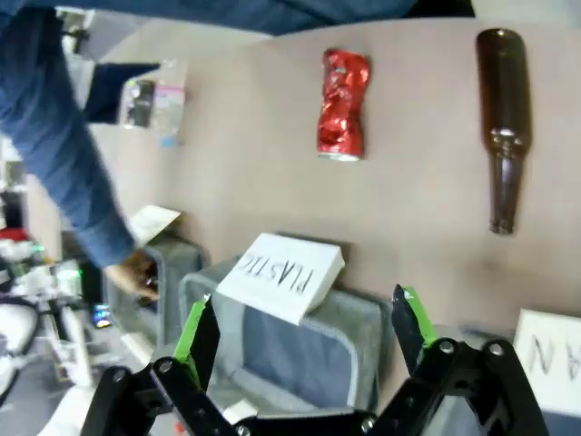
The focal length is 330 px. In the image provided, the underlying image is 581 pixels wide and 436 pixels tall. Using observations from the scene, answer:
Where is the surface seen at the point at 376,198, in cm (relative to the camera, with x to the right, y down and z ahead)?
(9.3, -3.0, 32.9)

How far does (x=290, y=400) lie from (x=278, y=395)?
20 mm

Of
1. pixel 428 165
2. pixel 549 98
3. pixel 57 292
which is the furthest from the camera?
pixel 57 292

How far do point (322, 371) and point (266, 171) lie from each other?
0.879 ft

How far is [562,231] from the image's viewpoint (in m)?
0.20

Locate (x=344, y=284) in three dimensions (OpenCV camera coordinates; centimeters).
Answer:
(6.6, 6.3, 36.0)

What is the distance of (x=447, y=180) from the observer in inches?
10.90

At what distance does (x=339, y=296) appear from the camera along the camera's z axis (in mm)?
320

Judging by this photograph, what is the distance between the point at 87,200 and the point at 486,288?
0.45m

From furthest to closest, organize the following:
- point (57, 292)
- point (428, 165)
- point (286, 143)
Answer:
point (57, 292) > point (286, 143) > point (428, 165)

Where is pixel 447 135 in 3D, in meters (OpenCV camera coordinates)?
(0.149, -0.085, 0.273)

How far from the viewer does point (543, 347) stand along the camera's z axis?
0.19m

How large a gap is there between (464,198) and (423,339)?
20.9 cm

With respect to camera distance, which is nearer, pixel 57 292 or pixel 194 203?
pixel 194 203

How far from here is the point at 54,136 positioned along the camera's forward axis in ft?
0.97

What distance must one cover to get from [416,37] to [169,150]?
47.9cm

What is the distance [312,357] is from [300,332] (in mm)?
35

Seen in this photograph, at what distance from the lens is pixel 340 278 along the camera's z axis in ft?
1.19

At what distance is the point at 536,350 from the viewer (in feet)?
0.62

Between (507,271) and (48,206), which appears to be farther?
(48,206)

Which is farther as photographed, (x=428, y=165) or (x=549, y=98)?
(x=428, y=165)

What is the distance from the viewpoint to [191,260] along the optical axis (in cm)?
47.8

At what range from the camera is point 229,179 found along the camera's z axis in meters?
0.48
